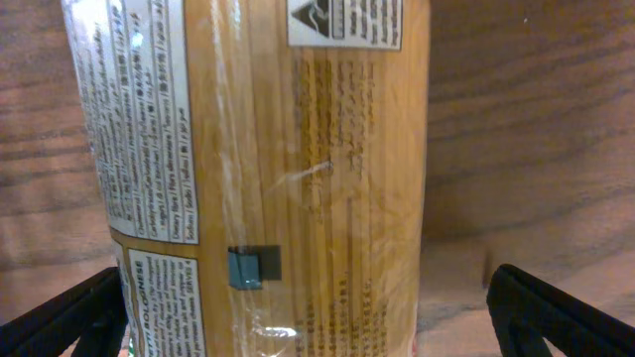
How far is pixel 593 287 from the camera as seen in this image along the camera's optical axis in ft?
0.336

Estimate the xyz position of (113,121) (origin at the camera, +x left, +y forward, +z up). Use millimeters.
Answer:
(39, 62, 11)

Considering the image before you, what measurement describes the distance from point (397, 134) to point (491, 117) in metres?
0.045

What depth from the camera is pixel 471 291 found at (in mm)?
104

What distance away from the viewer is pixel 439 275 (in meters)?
0.103

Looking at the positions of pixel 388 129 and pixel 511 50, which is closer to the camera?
pixel 388 129

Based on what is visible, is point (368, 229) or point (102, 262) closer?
point (368, 229)

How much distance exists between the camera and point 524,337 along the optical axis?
0.275 feet

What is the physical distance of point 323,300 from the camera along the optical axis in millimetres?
66

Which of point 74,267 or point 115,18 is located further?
point 74,267

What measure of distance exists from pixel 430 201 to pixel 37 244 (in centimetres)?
12.9

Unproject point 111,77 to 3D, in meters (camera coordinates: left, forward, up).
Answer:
(0.038, 0.059, 0.018)

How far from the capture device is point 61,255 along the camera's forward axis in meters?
0.107

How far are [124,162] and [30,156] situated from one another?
0.213 feet

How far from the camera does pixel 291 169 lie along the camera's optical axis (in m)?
0.060

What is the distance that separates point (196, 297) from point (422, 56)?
0.069 metres

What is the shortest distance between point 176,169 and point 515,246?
0.101m

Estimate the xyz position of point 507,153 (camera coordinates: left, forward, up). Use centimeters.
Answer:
(-5.7, 9.5, 0.7)

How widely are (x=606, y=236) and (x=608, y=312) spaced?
0.088 feet

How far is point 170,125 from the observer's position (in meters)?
0.058

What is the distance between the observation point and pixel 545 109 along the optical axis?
9.2 centimetres
